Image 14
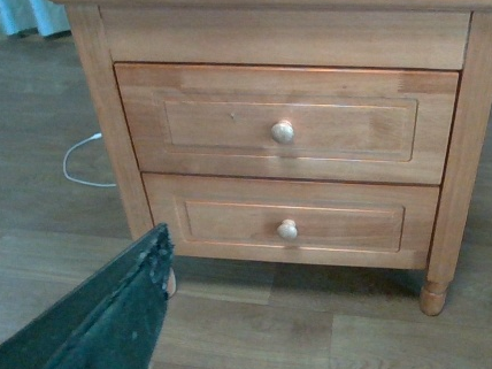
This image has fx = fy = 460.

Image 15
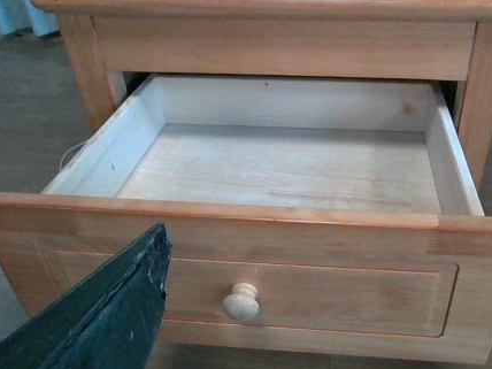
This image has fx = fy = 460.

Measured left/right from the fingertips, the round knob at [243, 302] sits 5.5 centimeters to the left.
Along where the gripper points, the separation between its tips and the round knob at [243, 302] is 13.7 centimeters.
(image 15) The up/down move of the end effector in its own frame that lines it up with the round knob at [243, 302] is 18.9 centimeters down.
